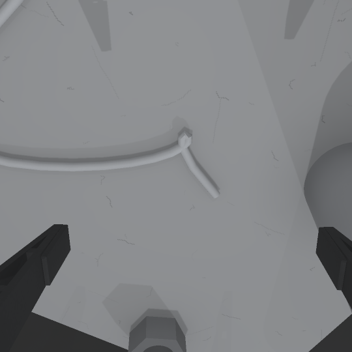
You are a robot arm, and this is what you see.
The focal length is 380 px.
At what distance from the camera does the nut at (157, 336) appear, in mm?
280 mm
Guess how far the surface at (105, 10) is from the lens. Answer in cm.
19.6 cm
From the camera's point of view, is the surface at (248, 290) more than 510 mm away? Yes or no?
no
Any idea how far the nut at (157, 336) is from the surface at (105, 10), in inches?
8.6 in
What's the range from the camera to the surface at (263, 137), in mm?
232 mm
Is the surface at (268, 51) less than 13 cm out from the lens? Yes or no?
no
